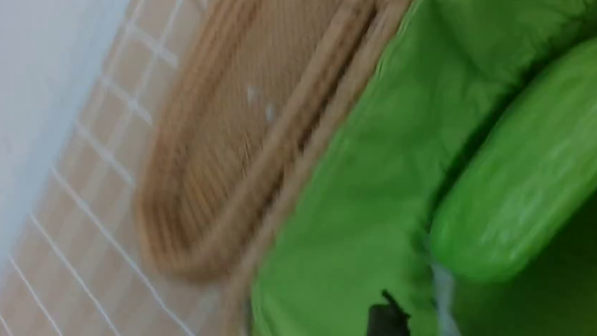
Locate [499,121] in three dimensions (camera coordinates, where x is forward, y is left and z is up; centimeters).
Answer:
(24.0, -7.6, 1.8)

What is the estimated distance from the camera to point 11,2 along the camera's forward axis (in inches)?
17.06

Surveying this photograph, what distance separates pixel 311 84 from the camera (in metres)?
0.230

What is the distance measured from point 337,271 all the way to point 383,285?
0.072 ft

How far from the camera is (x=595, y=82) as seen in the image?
21.4 centimetres

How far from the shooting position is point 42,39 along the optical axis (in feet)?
1.510

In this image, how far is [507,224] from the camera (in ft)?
0.748

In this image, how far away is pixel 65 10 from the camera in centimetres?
45.9

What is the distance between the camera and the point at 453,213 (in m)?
0.241

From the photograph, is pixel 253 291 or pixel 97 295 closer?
pixel 253 291

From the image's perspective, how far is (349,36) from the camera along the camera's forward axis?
0.732 ft

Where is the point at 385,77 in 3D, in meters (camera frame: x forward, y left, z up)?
(0.207, -0.028, 0.029)

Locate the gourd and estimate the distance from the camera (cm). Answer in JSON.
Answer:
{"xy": [546, 154], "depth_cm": 22.1}

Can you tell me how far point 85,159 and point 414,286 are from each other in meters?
0.323

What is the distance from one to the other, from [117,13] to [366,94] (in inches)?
13.11

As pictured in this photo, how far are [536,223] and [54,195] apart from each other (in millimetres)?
401

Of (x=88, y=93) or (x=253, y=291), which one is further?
(x=88, y=93)
